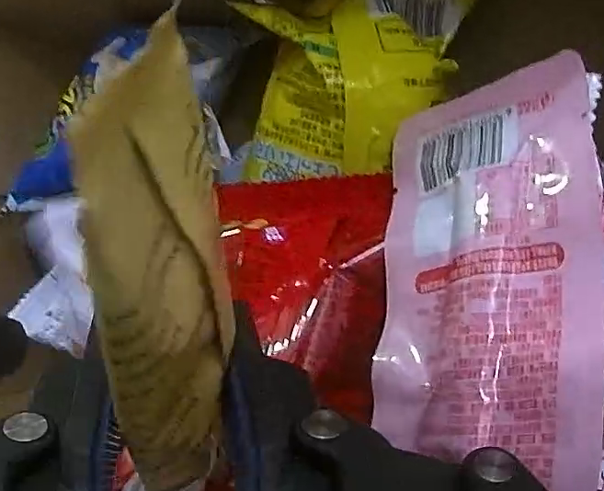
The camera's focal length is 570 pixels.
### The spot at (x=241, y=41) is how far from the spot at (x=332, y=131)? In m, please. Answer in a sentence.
distance from the spot at (x=332, y=131) to the spot at (x=241, y=41) is roughly 0.073 m

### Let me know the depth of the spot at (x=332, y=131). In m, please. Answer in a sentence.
The distance between the lens and the spot at (x=332, y=131) is 0.162 m.

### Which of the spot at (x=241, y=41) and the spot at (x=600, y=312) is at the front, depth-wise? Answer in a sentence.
Of the spot at (x=241, y=41) and the spot at (x=600, y=312), the shallower in depth is the spot at (x=600, y=312).

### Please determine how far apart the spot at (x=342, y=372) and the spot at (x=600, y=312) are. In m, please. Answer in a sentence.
The vector from the spot at (x=342, y=372) to the spot at (x=600, y=312) has a length of 0.064 m.

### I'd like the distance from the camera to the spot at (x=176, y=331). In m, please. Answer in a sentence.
Measured from the camera, the spot at (x=176, y=331) is 0.079 m away.

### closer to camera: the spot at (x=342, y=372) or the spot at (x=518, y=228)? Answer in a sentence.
From the camera's viewpoint, the closer of the spot at (x=342, y=372) and the spot at (x=518, y=228) is the spot at (x=518, y=228).

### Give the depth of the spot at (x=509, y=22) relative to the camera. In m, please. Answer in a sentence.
The depth of the spot at (x=509, y=22) is 0.187 m.

